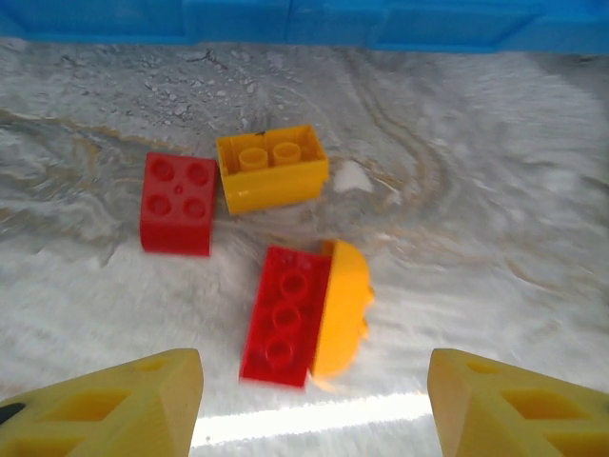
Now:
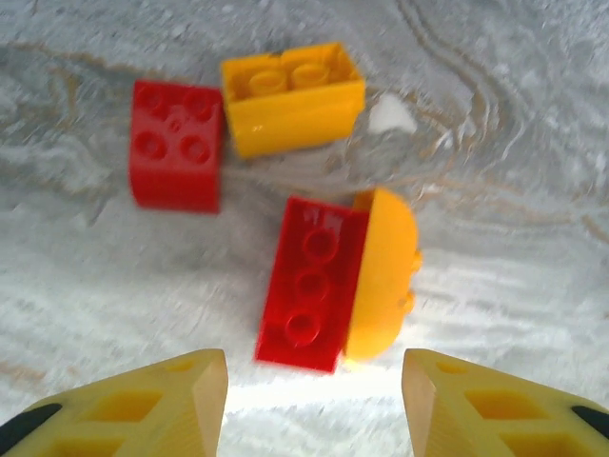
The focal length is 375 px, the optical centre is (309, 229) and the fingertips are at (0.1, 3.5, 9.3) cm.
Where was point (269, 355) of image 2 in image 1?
[252, 374]
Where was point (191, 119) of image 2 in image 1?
[192, 184]
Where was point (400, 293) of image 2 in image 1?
[356, 323]
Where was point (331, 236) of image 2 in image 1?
[302, 277]
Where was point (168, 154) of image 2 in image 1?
[172, 211]
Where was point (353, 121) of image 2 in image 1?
[320, 186]
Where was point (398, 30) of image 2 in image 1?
[357, 111]
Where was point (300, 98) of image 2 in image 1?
[278, 172]
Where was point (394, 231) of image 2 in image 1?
[351, 273]
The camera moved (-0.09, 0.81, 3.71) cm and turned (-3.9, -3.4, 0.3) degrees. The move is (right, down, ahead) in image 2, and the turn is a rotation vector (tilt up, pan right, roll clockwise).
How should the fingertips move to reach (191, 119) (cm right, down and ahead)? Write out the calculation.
In image 1: (192, 184)
Lens distortion: small
With the camera's turn undone = (192, 184) rotated by (3.9, 3.4, -0.3) degrees = (215, 159)
Parallax in y = 159 - 119 = 40 px
Pixels from centre = 159 - 229 = -70 px
Depth = (focal length × move down - pixels from centre × move ahead) / parallax = (375 × 0.81 - (-70) × 3.71) / 40 = (303.75 - (-259.7)) / 40 = 563.45 / 40 = 14.1 cm
Right of the camera = (x - centre x) × depth / focal length = (191 - 309) × 14.1 / 375 = -4.4 cm
Down from the camera = (y - centre y) × depth / focal length = (119 - 229) × 14.1 / 375 = -4.1 cm
From the fingertips = (right, down, depth) - fingertips = (-4.4, -4.1, 14.1) - (0.1, 3.5, 9.3) = (-4.5, -7.6, 4.8) cm
Would closing now pinch that exact spot? no
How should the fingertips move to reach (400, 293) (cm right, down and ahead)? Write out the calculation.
In image 1: (356, 323)
Lens distortion: small
With the camera's turn undone = (356, 323) rotated by (3.9, 3.4, -0.3) degrees = (378, 297)
Parallax in x = 378 - 400 = -22 px
Pixels from centre = 378 - 309 = 69 px
Depth = (focal length × move right - pixels from centre × move ahead) / parallax = (375 × (-0.09) - 69 × 3.71) / (-22) = (-33.75 - 255.99) / (-22) = -289.74 / (-22) = 13.2 cm
Right of the camera = (x - centre x) × depth / focal length = (400 - 309) × 13.2 / 375 = 3.2 cm
Down from the camera = (y - centre y) × depth / focal length = (293 - 229) × 13.2 / 375 = 2.3 cm
From the fingertips = (right, down, depth) - fingertips = (3.2, 2.3, 13.2) - (0.1, 3.5, 9.3) = (3.1, -1.2, 3.9) cm
Would closing now pinch that exact spot? no
